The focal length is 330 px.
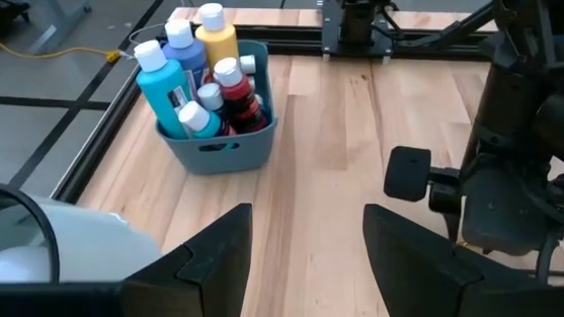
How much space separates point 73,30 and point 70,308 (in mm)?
3025

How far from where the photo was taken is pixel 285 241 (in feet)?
1.21

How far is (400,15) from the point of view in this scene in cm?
70.3

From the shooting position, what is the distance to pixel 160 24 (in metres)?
2.48

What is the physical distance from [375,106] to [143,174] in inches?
14.03

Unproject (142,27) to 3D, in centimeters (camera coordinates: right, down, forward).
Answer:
(-105.5, -98.5, 246.6)

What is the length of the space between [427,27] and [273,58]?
327mm

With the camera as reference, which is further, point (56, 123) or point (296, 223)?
point (56, 123)

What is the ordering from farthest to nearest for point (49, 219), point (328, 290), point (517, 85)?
point (328, 290) > point (517, 85) > point (49, 219)

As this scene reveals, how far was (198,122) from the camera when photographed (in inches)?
13.91

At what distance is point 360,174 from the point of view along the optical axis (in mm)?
428

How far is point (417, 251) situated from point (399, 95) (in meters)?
0.50

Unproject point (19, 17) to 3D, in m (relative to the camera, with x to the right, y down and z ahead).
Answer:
(-2.045, -1.097, 2.533)

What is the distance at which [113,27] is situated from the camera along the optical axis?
2.47 metres

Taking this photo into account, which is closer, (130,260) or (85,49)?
(130,260)

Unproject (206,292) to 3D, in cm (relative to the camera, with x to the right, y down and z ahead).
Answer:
(-1.4, 2.5, 6.1)

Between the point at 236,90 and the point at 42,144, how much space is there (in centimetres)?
175.2

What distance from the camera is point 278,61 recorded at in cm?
60.3

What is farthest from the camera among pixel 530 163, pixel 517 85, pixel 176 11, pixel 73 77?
pixel 73 77

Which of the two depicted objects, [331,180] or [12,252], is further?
[331,180]

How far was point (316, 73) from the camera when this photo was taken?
1.894ft

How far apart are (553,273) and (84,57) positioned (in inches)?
102.55

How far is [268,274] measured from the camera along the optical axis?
343 millimetres
